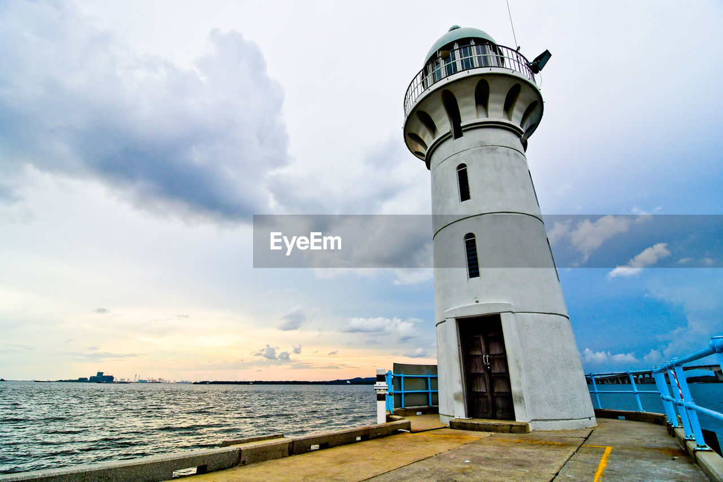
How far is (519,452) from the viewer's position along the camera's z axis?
6.12m

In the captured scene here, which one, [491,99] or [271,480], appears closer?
[271,480]

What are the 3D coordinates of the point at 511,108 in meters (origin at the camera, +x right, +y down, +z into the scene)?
(5.74, -5.08, 12.89)

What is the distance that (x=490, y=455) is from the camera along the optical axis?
5859 millimetres

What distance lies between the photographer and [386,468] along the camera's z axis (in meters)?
5.07

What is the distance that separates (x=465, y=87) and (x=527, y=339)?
8.98 m

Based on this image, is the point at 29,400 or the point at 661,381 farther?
the point at 29,400

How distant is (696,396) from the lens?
7162 cm

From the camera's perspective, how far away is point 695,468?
15.1ft

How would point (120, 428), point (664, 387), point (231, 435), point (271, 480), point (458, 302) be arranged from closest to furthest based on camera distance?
point (271, 480) < point (664, 387) < point (458, 302) < point (231, 435) < point (120, 428)

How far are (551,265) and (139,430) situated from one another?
32.5 m

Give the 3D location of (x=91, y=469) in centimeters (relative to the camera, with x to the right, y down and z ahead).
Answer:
(-315, 267, 394)

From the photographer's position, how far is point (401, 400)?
41.6ft

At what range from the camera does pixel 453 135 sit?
1290 centimetres

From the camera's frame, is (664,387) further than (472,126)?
No

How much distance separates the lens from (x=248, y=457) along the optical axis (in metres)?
5.25

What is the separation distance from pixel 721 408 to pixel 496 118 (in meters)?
55.9

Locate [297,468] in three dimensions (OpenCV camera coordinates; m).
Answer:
(-0.95, 3.40, 5.03)

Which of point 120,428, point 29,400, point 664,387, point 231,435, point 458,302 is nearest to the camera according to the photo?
point 664,387

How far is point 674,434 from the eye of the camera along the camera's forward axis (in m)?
7.05

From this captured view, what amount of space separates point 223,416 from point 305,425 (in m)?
15.2

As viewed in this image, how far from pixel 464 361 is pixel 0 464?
23464 mm

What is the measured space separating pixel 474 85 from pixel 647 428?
11630 mm
